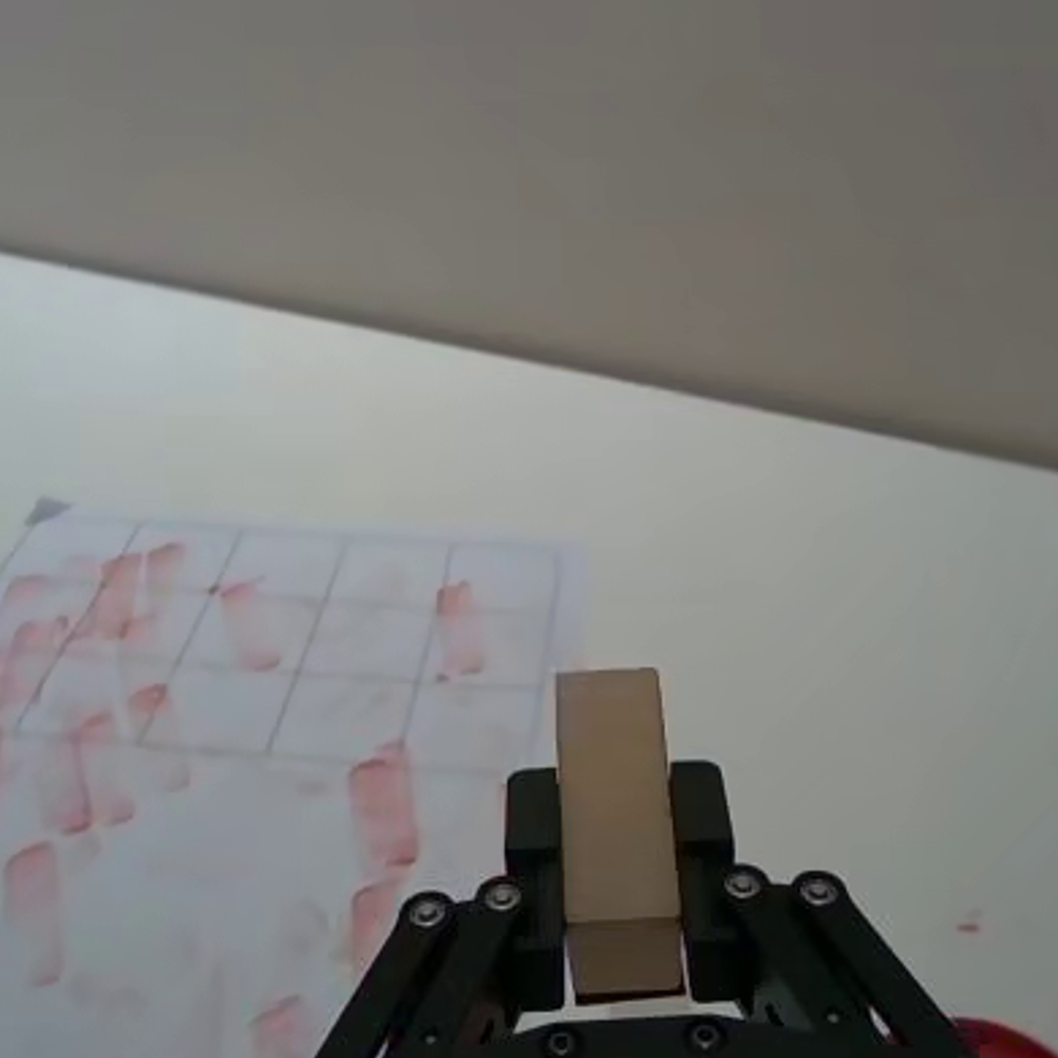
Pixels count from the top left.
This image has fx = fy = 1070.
How wide does the hand have to open to take the stamp seen at (x=614, y=823)? In inches, please. Number only.
0.7

How long is the stamp seen at (x=614, y=823) at its longest point? In inches, please. Number only.
2.0

